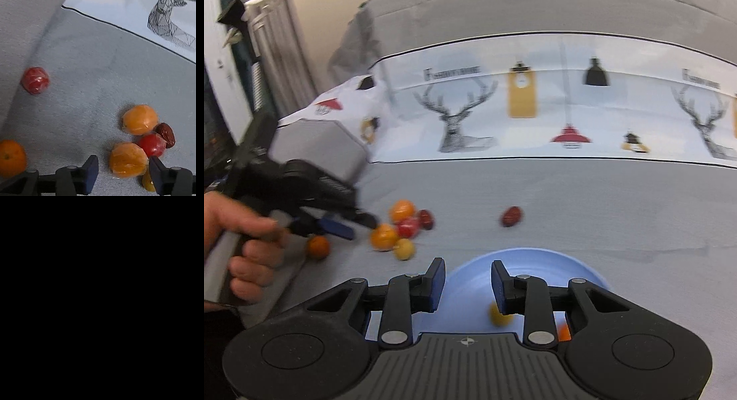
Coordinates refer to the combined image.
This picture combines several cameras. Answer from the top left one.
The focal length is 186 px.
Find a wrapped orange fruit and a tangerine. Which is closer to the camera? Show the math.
Wrapped orange fruit: pixel (128, 160), depth ≈ 18.5 cm
Tangerine: pixel (9, 158), depth ≈ 14.7 cm
Depths: 14.7 < 18.5
Closer: tangerine
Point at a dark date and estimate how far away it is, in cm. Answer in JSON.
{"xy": [165, 131], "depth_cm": 23.3}
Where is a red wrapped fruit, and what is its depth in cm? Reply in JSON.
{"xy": [35, 80], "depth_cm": 18.7}
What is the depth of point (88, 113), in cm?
22.1
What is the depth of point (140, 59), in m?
0.285
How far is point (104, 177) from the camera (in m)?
0.199
